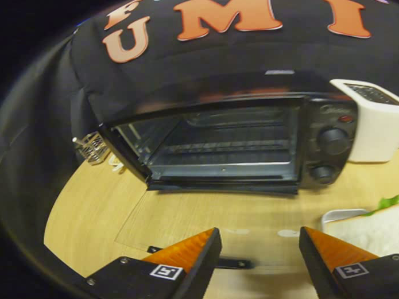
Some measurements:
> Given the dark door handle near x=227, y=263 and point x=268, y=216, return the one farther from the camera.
Point x=268, y=216
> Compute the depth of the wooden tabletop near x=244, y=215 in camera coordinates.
29.2 centimetres
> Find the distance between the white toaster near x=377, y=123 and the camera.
19.3 centimetres
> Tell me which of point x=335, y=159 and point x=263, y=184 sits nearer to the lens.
Point x=335, y=159
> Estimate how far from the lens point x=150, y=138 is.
40.2 centimetres
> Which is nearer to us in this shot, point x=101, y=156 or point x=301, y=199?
Point x=301, y=199
